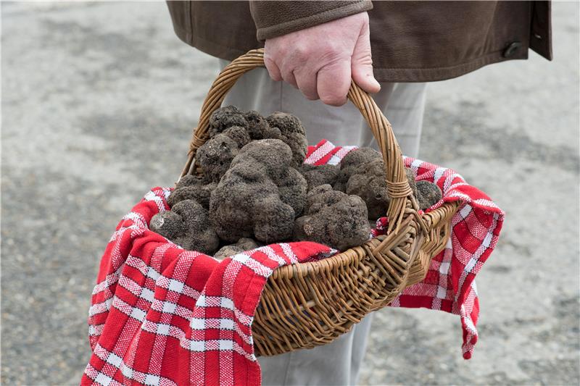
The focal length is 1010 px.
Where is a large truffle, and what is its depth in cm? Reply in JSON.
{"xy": [258, 194], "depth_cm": 104.3}
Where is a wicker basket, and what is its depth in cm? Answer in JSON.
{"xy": [349, 271], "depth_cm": 99.5}
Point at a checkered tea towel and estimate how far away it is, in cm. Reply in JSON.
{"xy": [223, 298], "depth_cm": 97.4}
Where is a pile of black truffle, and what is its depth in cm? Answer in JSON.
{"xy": [274, 190], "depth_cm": 106.0}
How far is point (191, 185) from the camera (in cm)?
112.2
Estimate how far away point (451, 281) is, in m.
1.20
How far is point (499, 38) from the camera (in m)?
1.30
